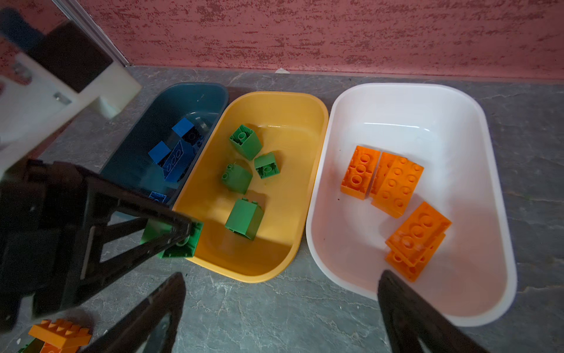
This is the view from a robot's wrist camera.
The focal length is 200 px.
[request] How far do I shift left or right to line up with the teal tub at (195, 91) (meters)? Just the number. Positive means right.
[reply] -0.156
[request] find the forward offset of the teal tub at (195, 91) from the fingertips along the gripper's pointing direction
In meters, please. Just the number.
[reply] 0.349
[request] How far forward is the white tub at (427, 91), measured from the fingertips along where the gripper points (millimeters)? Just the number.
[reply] 205
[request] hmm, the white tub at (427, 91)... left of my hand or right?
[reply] right
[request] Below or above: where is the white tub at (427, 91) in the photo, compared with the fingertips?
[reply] above
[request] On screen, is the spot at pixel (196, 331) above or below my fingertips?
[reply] below
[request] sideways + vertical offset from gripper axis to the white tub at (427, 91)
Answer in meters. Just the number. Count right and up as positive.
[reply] [0.194, 0.059]
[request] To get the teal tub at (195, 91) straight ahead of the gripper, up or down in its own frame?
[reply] up
